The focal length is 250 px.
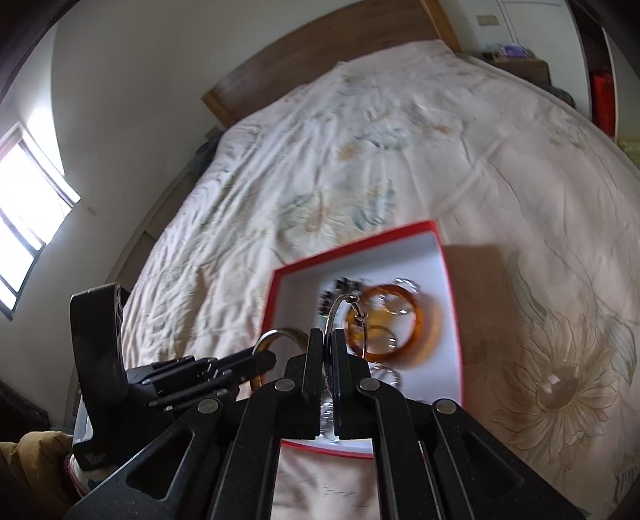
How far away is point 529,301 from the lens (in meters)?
0.17

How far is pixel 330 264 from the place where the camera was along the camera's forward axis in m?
0.29

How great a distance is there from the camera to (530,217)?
0.642ft

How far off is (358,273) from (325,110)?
0.80 metres

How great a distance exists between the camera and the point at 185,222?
0.88 metres

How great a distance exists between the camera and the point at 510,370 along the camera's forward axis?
0.15 m

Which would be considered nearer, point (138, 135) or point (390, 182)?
point (390, 182)

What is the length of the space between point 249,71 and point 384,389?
200.6 cm

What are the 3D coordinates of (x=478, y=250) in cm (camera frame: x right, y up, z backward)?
(15.7, 2.3, -21.9)

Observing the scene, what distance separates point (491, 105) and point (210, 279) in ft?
2.31

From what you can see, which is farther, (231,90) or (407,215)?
(231,90)

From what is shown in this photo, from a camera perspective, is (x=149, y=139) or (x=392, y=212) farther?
(x=149, y=139)

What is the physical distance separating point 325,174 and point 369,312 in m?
0.33

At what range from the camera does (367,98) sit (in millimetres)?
703

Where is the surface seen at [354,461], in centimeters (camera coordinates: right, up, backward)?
(2.5, -16.6, -17.0)

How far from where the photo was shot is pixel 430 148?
0.35 metres

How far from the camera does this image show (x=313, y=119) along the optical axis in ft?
2.59
